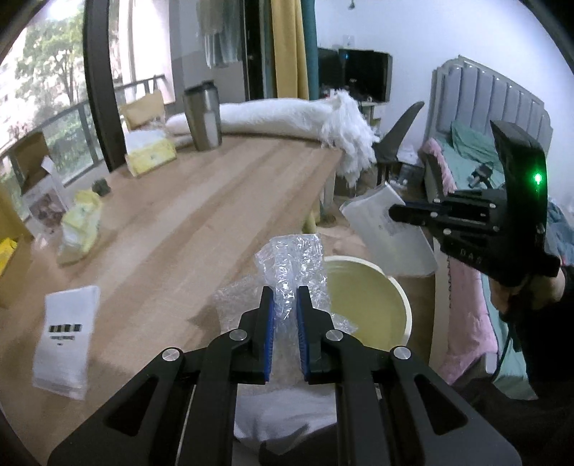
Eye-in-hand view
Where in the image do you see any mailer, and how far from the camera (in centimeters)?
(387,232), 22.1 cm
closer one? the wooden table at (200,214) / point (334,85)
It looks like the wooden table at (200,214) is nearer.
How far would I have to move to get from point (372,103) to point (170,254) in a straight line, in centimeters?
Around 162.7 cm.
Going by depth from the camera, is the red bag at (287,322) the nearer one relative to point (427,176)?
I don't see a red bag.
